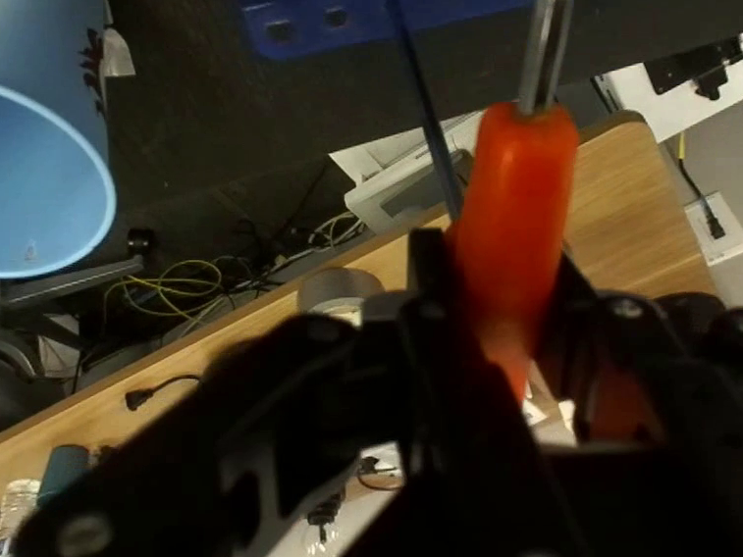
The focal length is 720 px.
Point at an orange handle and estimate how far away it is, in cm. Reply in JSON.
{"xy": [507, 229], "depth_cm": 13.5}
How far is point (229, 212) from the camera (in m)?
1.618
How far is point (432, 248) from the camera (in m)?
0.155
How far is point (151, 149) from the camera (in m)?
0.403
